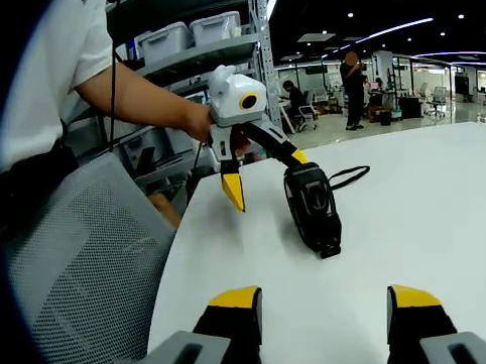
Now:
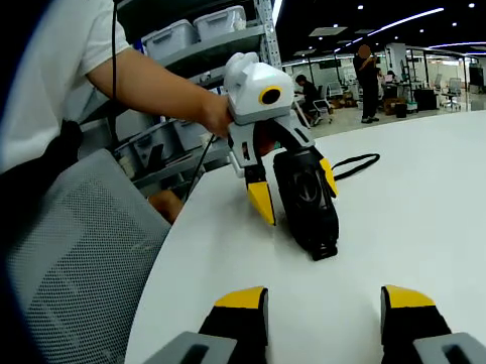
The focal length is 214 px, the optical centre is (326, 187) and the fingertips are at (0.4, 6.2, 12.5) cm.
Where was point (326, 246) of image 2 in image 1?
[332, 246]
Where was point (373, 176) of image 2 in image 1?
[366, 186]
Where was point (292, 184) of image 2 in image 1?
[305, 193]
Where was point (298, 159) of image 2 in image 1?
[309, 174]
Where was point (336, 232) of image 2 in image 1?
[339, 234]
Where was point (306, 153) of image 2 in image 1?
[314, 169]
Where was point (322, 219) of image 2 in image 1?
[327, 223]
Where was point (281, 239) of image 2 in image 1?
[289, 241]
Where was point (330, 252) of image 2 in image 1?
[335, 251]
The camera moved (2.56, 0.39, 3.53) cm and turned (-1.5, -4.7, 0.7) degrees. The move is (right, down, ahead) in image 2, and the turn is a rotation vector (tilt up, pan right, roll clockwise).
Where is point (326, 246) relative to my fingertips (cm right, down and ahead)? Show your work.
In image 1: (332, 246)
Lens distortion: small
Without the rotation = (332, 246) rotated by (1.5, 4.7, -0.7) degrees = (350, 240)
Parallax in x = 350 - 326 = 24 px
Pixels from centre = 350 - 326 = 24 px
Depth = (focal length · move right - pixels from centre · move ahead) / parallax = (214 · 2.56 - 24 · 3.53) / 24 = (547.84 - 84.72) / 24 = 463.12 / 24 = 19.3 cm
Right of the camera = (x - centre x) · depth / focal length = (326 - 326) · 19.3 / 214 = 0.0 cm
Down from the camera = (y - centre y) · depth / focal length = (246 - 187) · 19.3 / 214 = 5.3 cm
From the fingertips = (right, down, depth) - fingertips = (0.0, 5.3, 19.3) - (0.4, 6.2, 12.5) = (-0.4, -0.9, 6.8) cm
If I closed now, would that point be between the fingertips? no
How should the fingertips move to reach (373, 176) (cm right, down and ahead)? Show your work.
In image 1: (366, 186)
Lens distortion: small
Without the rotation = (366, 186) rotated by (1.5, 4.7, -0.7) degrees = (384, 180)
Parallax in x = 384 - 373 = 11 px
Pixels from centre = 384 - 326 = 58 px
Depth = (focal length · move right - pixels from centre · move ahead) / parallax = (214 · 2.56 - 58 · 3.53) / 11 = (547.84 - 204.74) / 11 = 343.1 / 11 = 31.2 cm
Right of the camera = (x - centre x) · depth / focal length = (373 - 326) · 31.2 / 214 = 6.9 cm
Down from the camera = (y - centre y) · depth / focal length = (176 - 187) · 31.2 / 214 = -1.6 cm
From the fingertips = (right, down, depth) - fingertips = (6.9, -1.6, 31.2) - (0.4, 6.2, 12.5) = (6.5, -7.8, 18.7) cm
If I closed now, would that point be between the fingertips? no
